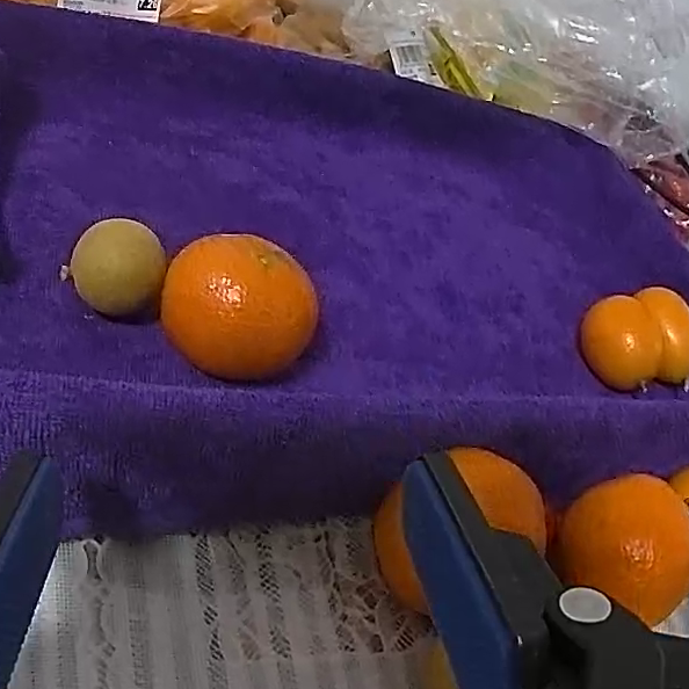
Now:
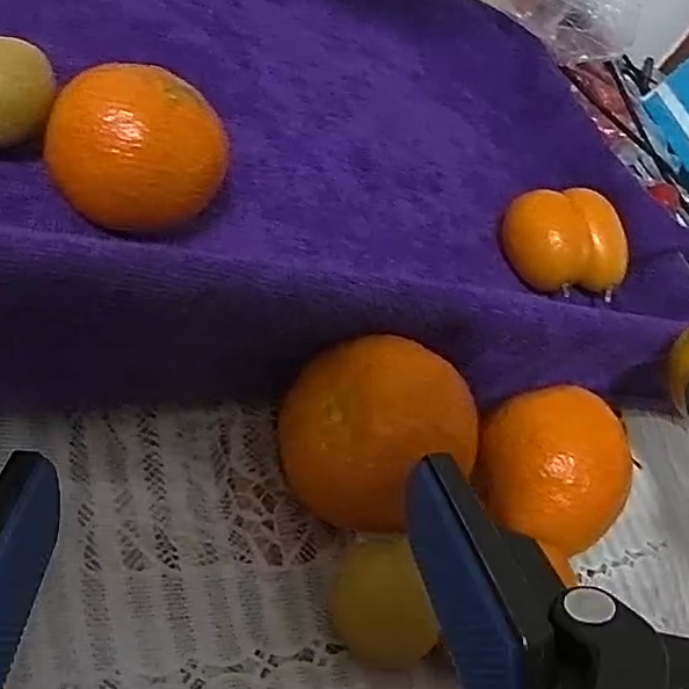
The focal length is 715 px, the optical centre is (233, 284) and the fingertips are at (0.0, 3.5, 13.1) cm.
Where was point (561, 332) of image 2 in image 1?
[628, 426]
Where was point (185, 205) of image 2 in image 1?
[283, 354]
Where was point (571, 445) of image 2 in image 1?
[637, 525]
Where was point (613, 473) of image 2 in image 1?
[676, 547]
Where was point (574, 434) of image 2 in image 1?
[640, 515]
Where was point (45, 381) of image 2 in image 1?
[172, 506]
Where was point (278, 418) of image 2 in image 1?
[375, 528]
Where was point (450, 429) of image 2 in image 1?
[521, 523]
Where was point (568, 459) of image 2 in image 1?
[635, 538]
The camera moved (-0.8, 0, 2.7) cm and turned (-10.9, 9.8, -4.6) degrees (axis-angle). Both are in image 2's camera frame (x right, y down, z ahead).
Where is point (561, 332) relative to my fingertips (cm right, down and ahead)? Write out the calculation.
Same point in image 1: (628, 426)
Lens distortion: too large to triangulate
Estimated depth ≈ 17.3 cm
Right of the camera ≈ 8.6 cm
Down from the camera ≈ 1.2 cm
Offset = (right, down, depth) − fingertips = (8.6, 1.2, 17.3) − (0.0, 3.5, 13.1) = (8.6, -2.3, 4.2) cm
Is that point where the fingertips would close? no
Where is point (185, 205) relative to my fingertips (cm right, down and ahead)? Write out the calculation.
Same point in image 1: (283, 354)
Lens distortion: small
With the camera's turn undone = (283, 354) rotated by (10.9, -9.8, 4.6) degrees = (160, 216)
Shift in x = 160 − 185 = -25 px
Pixels from centre = 160 − 233 = -73 px
Depth = (focal length × move right − pixels from centre × move ahead) / shift = (715 × (-0.8) − (-73) × 2.7) / (-25) = (-572 − (-197.1)) / (-25) = -374.9 / (-25) = 15.0 cm
Right of the camera = (x − centre x) × depth / focal length = (185 − 233) × 15.0 / 715 = -1.0 cm
Down from the camera = (y − centre y) × depth / focal length = (205 − 284) × 15.0 / 715 = -1.7 cm
Offset = (right, down, depth) − fingertips = (-1.0, -1.7, 15.0) − (0.0, 3.5, 13.1) = (-1.0, -5.2, 1.9) cm
Is that point where the fingertips would close? no
